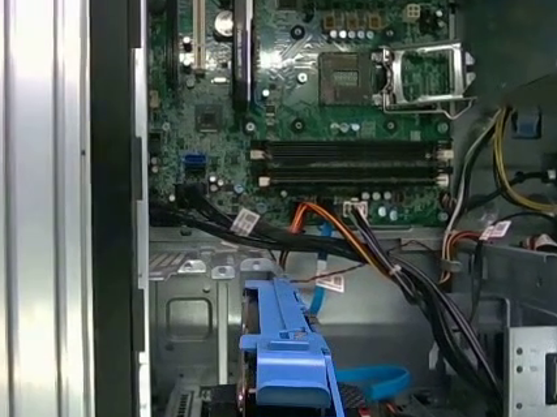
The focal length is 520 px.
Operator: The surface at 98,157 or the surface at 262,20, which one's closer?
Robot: It looks like the surface at 98,157 is nearer.
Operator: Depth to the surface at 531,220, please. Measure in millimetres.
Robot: The depth is 430mm.
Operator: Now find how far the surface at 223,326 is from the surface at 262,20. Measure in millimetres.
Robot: approx 250mm
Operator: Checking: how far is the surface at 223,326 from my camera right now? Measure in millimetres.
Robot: About 424mm.
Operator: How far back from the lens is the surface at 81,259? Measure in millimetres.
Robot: Roughly 416mm from the viewpoint.
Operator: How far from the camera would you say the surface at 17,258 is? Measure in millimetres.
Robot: Depth: 412mm.
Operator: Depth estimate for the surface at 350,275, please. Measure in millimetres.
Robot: It's 442mm away.
